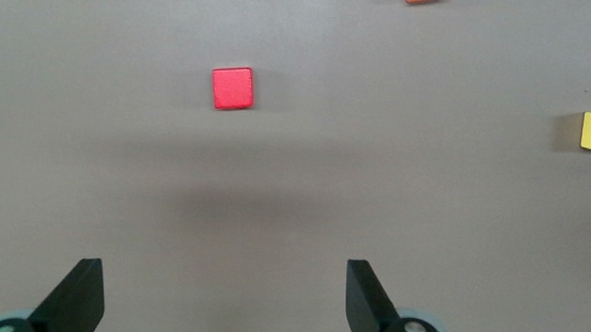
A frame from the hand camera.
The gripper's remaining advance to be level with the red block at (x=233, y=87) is 36.1 centimeters.
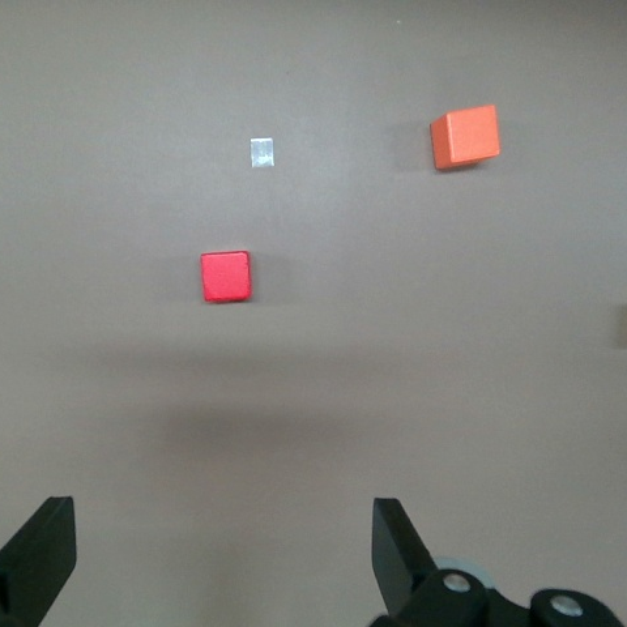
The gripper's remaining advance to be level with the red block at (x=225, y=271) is 36.7 centimeters.
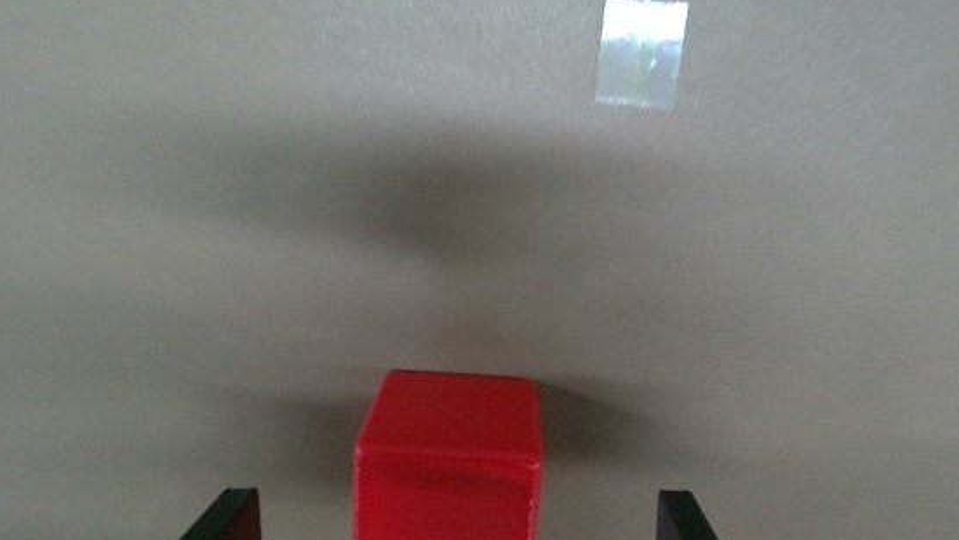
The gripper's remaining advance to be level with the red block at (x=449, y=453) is 1.3 centimeters.
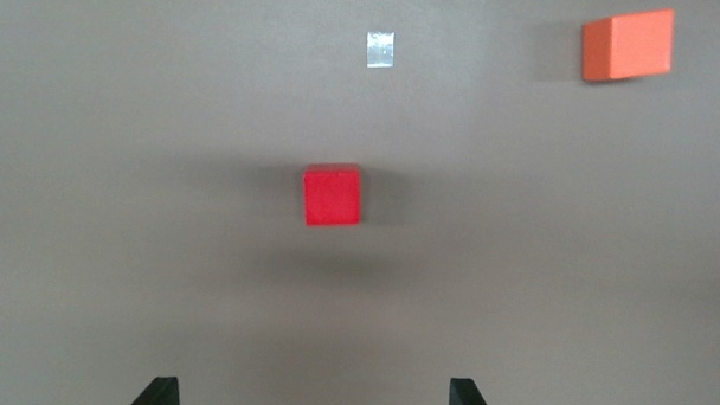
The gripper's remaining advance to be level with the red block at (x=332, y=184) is 24.1 centimeters.
